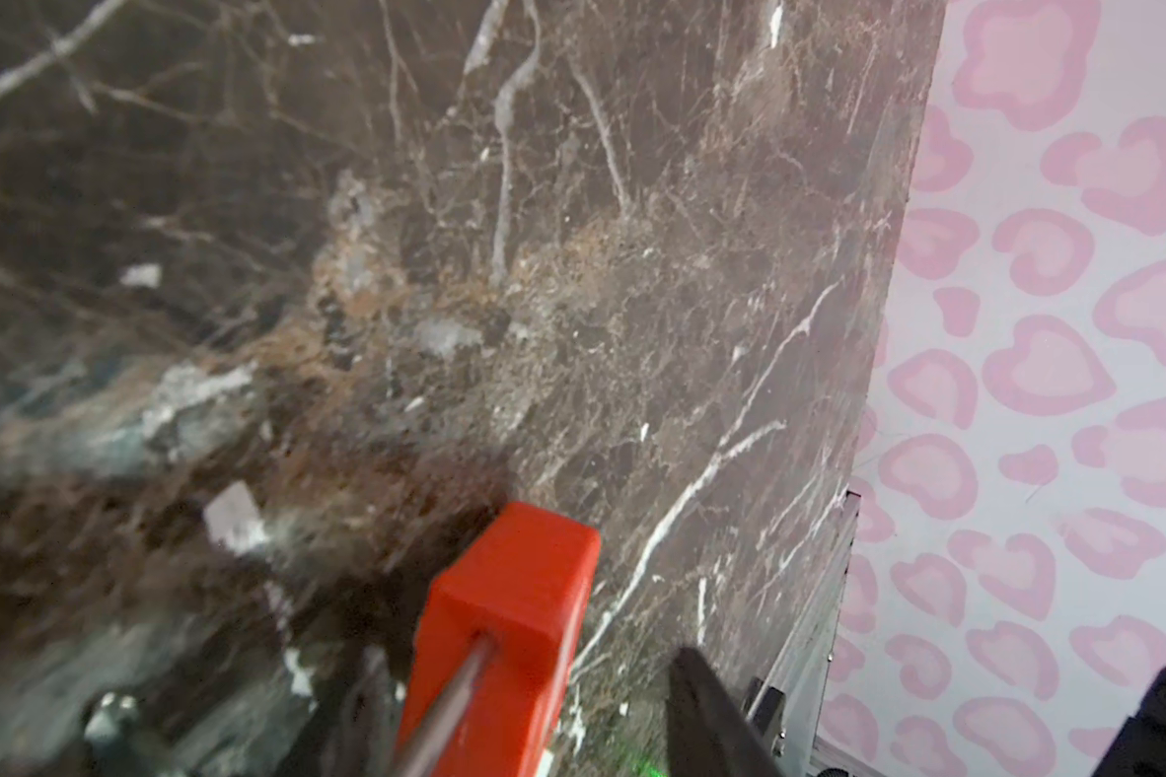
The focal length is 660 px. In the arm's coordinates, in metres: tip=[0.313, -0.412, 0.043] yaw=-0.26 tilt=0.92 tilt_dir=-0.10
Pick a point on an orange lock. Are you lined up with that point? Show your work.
Orange lock: pixel (513, 593)
Where the gripper would land if it went straight down: (491, 672)
Gap right in the image ≈ 0.010 m
Gap up in the image ≈ 0.004 m
Image right, in the arm's axes = (cos(yaw), sin(yaw)) = (cos(-0.26), sin(-0.26)) = (0.966, -0.257)
Image up, in the arm's axes = (-sin(yaw), cos(yaw)) = (0.257, 0.966)
Move = gap right × image right + gap up × image up = 0.010 × (0.966, -0.257) + 0.004 × (0.257, 0.966) = (0.011, 0.001) m
Goal = tip + move = (0.313, -0.412) + (0.011, 0.001) = (0.324, -0.411) m
Distance to move = √(0.011² + 0.001²) = 0.011 m
Lined up (within 0.02 m)? 0.011 < 0.02, so yes
